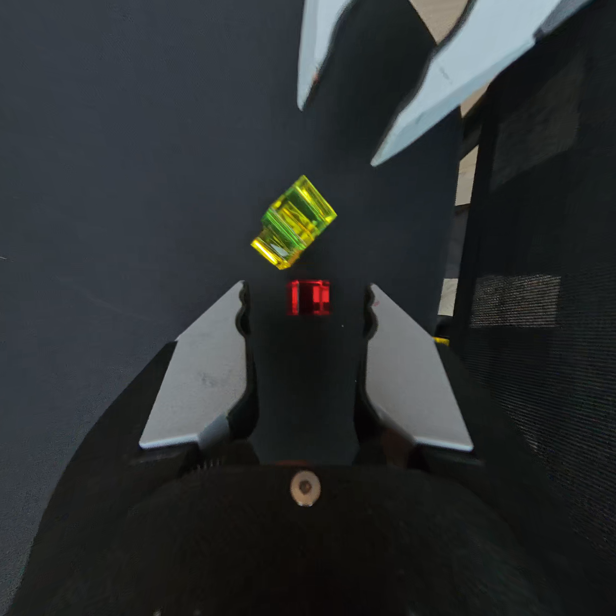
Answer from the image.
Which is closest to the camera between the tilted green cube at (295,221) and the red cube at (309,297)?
The tilted green cube
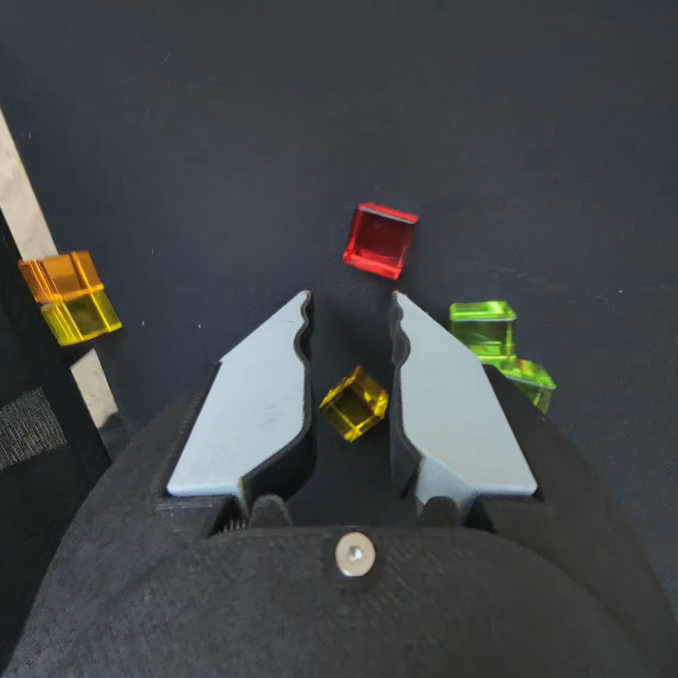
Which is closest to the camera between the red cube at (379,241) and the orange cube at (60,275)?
The red cube
